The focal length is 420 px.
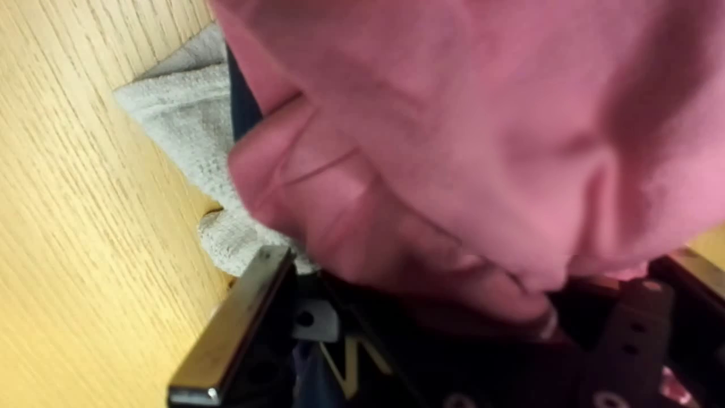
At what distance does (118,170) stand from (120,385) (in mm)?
158

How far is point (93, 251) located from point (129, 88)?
0.10m

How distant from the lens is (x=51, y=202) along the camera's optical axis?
213 mm

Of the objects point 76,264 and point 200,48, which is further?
point 76,264

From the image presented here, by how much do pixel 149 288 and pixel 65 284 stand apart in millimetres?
44

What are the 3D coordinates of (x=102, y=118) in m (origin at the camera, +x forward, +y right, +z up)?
(0.198, -0.124, 0.042)

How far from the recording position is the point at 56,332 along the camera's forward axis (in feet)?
0.82

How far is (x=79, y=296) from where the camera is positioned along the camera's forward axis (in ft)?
0.79

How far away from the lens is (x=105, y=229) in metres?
0.22

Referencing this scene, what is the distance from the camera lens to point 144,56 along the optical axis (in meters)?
0.19

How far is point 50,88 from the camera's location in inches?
7.41

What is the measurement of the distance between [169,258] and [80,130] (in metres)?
0.08

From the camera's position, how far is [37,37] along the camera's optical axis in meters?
0.18

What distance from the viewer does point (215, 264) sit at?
241 mm

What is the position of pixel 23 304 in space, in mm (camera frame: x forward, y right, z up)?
(237, -193, -56)

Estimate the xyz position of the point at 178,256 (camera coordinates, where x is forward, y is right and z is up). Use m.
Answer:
(0.239, -0.106, -0.029)

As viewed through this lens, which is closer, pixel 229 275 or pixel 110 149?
pixel 110 149

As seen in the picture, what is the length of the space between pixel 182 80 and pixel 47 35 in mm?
57

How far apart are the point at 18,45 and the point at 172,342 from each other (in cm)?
18.3

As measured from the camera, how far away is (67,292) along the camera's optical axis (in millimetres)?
238
